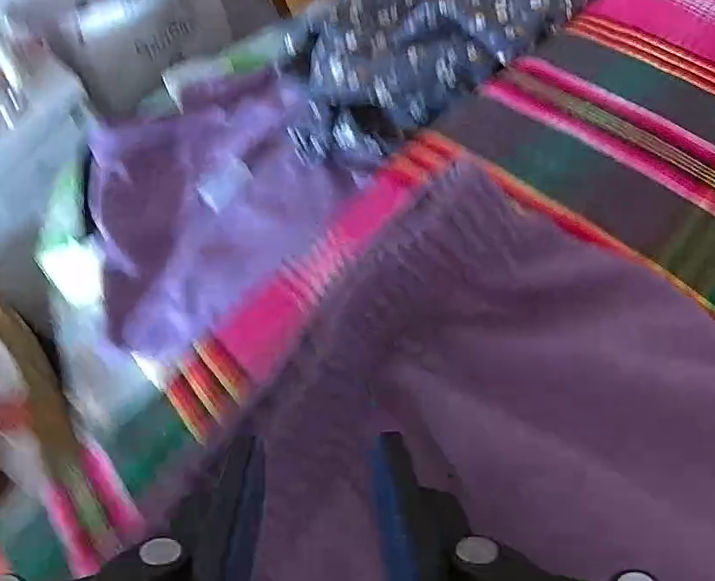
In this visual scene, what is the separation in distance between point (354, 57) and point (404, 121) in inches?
2.44

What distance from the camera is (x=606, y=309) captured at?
0.15 meters

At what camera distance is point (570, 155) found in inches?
8.18

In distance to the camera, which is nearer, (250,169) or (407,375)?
(407,375)

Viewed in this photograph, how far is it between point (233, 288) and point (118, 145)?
15.9 centimetres

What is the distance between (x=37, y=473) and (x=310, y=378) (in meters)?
0.66

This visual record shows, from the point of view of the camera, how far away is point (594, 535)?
0.11 m

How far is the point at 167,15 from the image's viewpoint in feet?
3.36

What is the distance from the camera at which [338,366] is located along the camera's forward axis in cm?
14.8

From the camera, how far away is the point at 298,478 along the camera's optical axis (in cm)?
14.6

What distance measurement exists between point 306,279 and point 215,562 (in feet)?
0.48

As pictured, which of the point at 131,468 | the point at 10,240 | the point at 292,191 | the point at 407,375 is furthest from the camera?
the point at 10,240

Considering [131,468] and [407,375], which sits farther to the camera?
[131,468]

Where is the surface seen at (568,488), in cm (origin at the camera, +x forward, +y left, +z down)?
(12.1, -5.4, 4.9)

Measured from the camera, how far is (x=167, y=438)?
7.48 inches

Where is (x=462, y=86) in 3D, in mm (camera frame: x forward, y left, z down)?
(277, -59, -113)

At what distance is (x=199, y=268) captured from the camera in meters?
0.35

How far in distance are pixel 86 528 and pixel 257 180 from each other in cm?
26.9

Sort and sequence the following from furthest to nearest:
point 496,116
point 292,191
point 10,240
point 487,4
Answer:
point 10,240
point 292,191
point 487,4
point 496,116

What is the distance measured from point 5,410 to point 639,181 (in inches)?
33.36

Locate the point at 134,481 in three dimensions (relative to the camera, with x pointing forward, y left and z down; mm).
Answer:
(184, 85, 74)

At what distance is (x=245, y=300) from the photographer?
0.22m

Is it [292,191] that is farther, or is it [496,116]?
[292,191]
